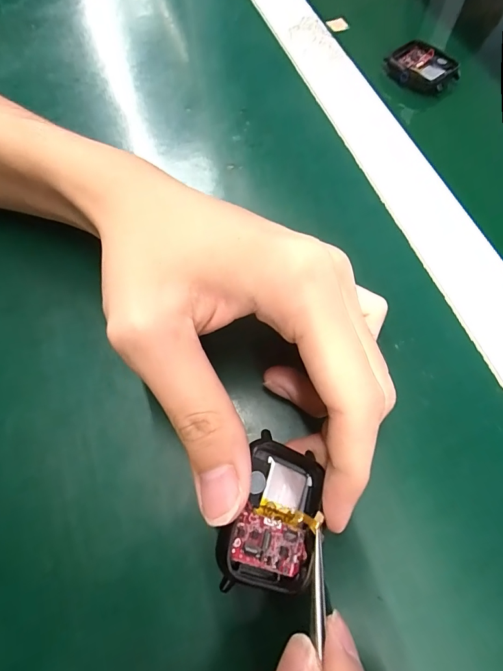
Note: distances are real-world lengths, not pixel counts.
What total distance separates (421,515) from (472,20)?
4.048ft

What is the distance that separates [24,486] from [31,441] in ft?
0.062

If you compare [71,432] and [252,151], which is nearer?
[71,432]

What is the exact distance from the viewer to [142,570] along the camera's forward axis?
0.147 metres

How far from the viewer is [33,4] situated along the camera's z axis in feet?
1.022

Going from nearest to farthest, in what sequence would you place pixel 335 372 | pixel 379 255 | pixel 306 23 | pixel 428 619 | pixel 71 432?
pixel 335 372 → pixel 428 619 → pixel 71 432 → pixel 379 255 → pixel 306 23

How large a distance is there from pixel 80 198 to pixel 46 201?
0.113 feet

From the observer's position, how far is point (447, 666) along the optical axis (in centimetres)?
13.1

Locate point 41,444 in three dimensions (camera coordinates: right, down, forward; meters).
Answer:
(-0.093, 0.048, 0.166)

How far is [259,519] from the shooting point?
0.409ft

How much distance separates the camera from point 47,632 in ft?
0.457

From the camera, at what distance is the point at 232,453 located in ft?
0.383

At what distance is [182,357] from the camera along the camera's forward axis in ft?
0.399

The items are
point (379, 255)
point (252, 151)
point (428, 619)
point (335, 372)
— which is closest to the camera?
point (335, 372)

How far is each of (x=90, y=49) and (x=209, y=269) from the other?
274 mm

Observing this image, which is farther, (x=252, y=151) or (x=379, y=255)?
(x=252, y=151)

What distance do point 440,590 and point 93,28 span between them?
0.423 meters

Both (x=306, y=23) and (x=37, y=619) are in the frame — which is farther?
(x=306, y=23)

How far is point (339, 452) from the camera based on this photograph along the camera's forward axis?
0.408ft

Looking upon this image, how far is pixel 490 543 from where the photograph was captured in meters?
0.149

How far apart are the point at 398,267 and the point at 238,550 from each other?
6.14 inches

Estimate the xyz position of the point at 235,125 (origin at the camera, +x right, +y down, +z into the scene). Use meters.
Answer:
(-0.010, -0.138, 0.248)

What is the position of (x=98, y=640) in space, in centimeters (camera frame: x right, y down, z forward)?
(-5.6, 11.2, 13.8)
